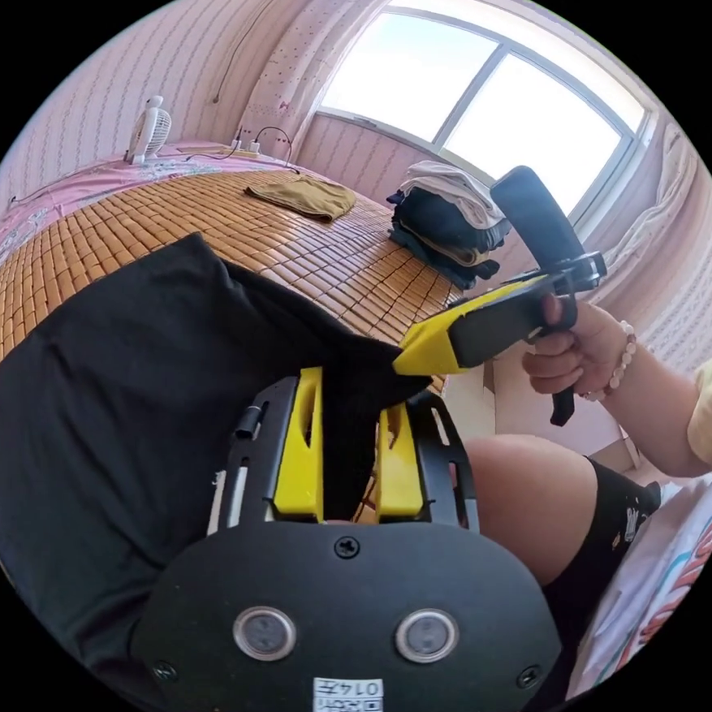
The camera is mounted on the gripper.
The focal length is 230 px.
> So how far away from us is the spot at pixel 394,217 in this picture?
Its depth is about 67.1 cm.
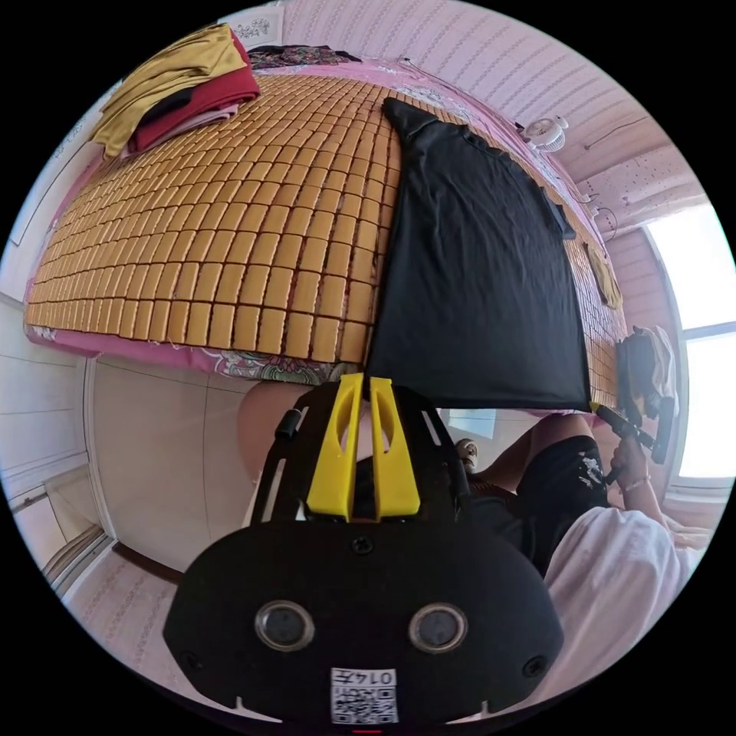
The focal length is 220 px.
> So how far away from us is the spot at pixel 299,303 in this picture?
Its depth is about 21.5 cm.
